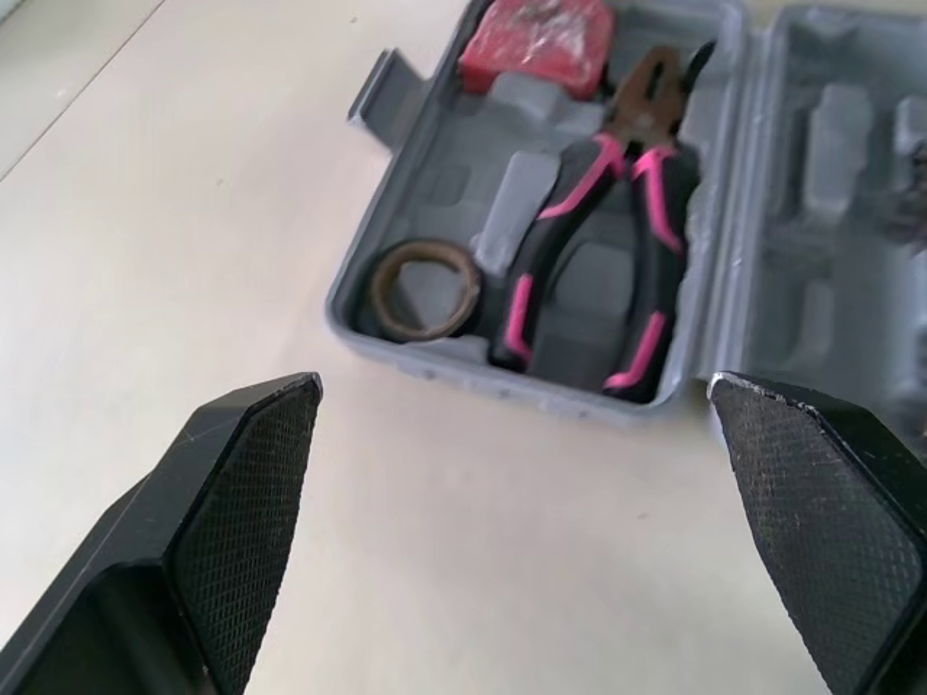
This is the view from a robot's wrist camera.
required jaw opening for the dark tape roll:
39 mm.
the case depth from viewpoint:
194 mm.
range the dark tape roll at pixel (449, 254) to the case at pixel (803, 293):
124 mm.
